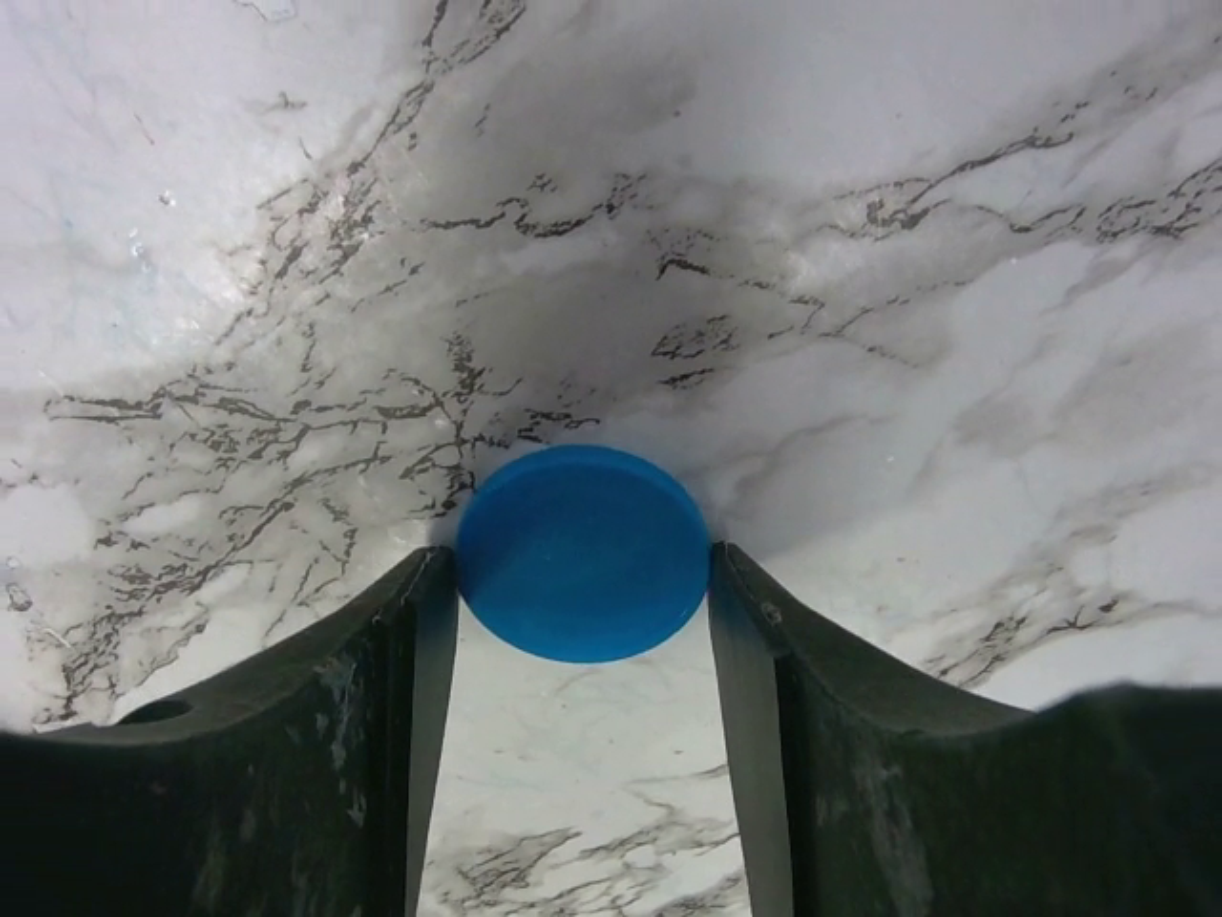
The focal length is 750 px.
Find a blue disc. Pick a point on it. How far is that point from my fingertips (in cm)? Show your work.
Where the fingertips would meet: at (587, 562), depth ~ 14.9 cm
Blue disc: at (583, 543), depth ~ 14.1 cm
Forward = object depth - fingertip depth = 14.1 - 14.9 = -0.8 cm
Right of the fingertips ~ -0.1 cm
Down from the fingertips ~ -0.4 cm
Total distance = sqrt(forward**2 + right**2 + down**2) = sqrt((-0.8)**2 + (-0.1)**2 + (-0.4)**2) = 0.9 cm
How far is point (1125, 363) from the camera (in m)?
0.129
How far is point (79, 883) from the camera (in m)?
0.050
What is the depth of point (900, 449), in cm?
13.8
